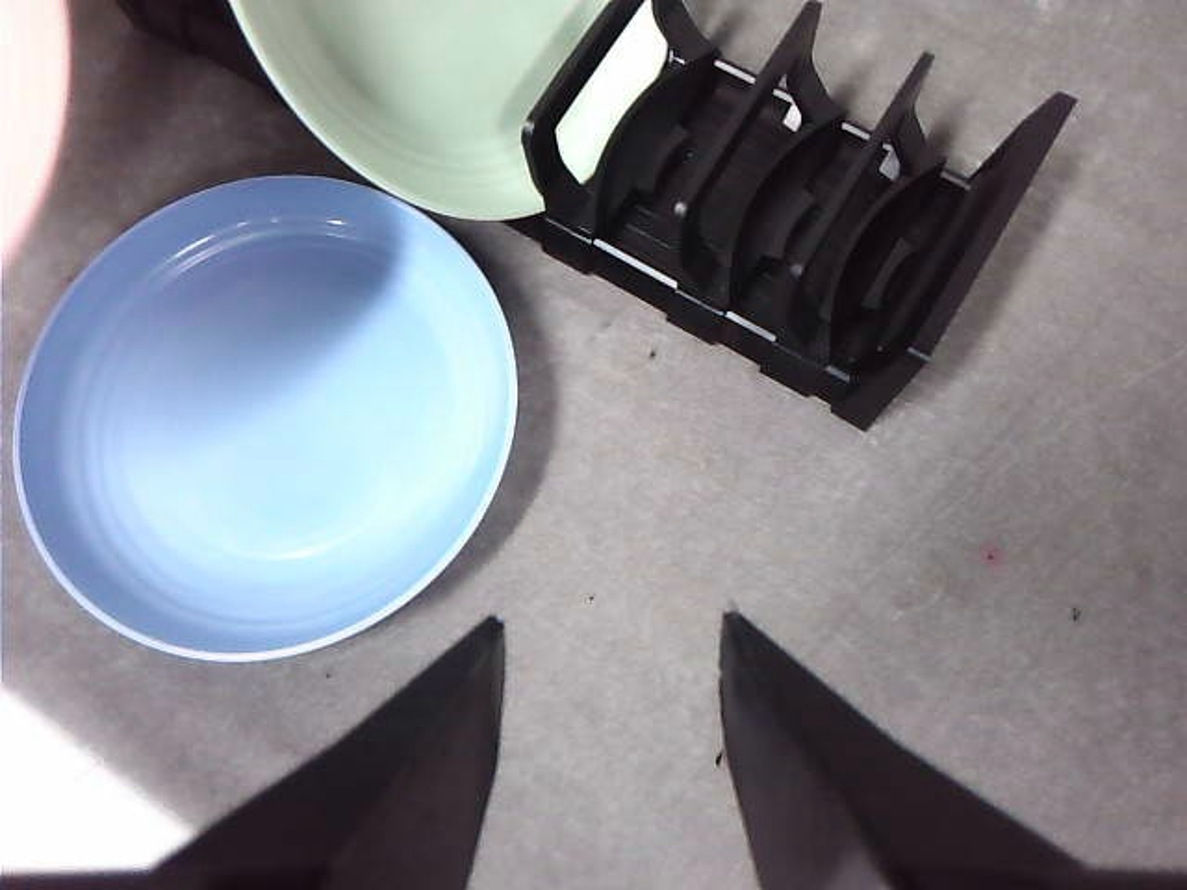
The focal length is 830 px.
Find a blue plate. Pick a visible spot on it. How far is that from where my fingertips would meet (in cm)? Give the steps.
Where the fingertips would meet: at (615, 643), depth ≈ 12.3 cm
Blue plate: at (266, 408), depth ≈ 35.1 cm
Ahead = object depth - fingertip depth = 35.1 - 12.3 = 22.8 cm
Right of the fingertips ≈ -14.4 cm
Down from the fingertips ≈ -4.4 cm
Straight-line distance = √(ahead² + right² + down²) = √(22.8² + (-14.4)² + (-4.4)²) = 27.3 cm
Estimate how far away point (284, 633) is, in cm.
31.3
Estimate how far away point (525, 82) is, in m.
0.351
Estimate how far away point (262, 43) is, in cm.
26.8
